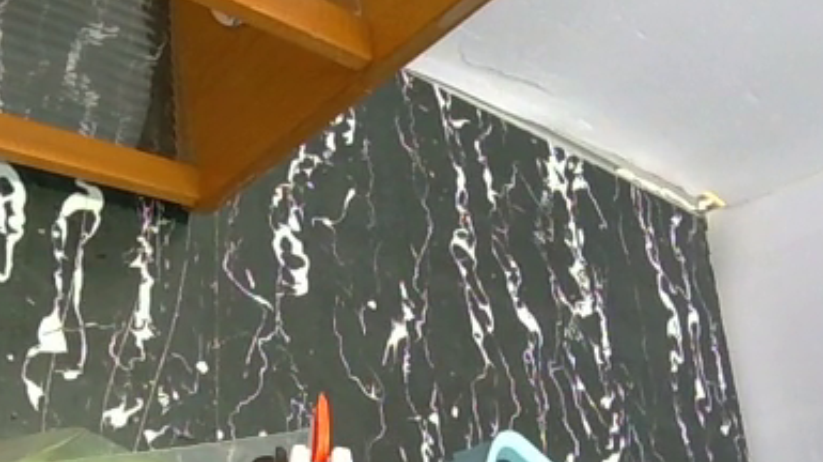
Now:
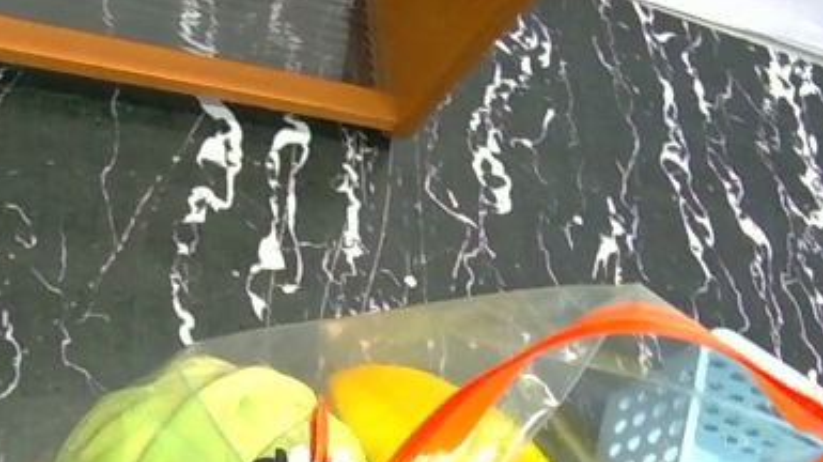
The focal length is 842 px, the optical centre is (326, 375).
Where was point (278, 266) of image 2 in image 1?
[60, 349]
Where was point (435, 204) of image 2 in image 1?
[232, 284]
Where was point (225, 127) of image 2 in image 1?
[7, 187]
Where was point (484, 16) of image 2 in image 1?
[299, 114]
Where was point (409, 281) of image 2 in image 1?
[201, 367]
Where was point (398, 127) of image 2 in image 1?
[200, 203]
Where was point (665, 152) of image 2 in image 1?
[455, 239]
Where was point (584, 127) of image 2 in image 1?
[382, 209]
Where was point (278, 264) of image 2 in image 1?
[60, 346]
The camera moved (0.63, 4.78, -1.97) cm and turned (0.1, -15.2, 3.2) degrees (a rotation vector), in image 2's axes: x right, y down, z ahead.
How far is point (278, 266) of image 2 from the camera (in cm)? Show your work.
Same point in image 1: (60, 349)
Lens distortion: small
Without the rotation = (60, 349) rotated by (-0.1, 15.2, -3.2) degrees = (291, 360)
Parallax in y = 360 − 266 = 94 px
Pixels from centre = 360 − 375 = -15 px
Depth = (focal length × move down − pixels from centre × move ahead) ÷ parallax = (842 × 4.78 − (-15) × (-1.97)) ÷ 94 = (4024.76 − 29.55) ÷ 94 = 3995.21 ÷ 94 = 42.5 cm
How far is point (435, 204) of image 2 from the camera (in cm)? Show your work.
Same point in image 1: (232, 284)
Lens distortion: small
Without the rotation = (232, 284) rotated by (-0.1, 15.2, -3.2) degrees = (452, 284)
Parallax in y = 284 − 204 = 80 px
Pixels from centre = 284 − 375 = -91 px
Depth = (focal length × move down − pixels from centre × move ahead) ÷ parallax = (842 × 4.78 − (-91) × (-1.97)) ÷ 80 = (4024.76 − 179.27) ÷ 80 = 3845.49 ÷ 80 = 48.1 cm
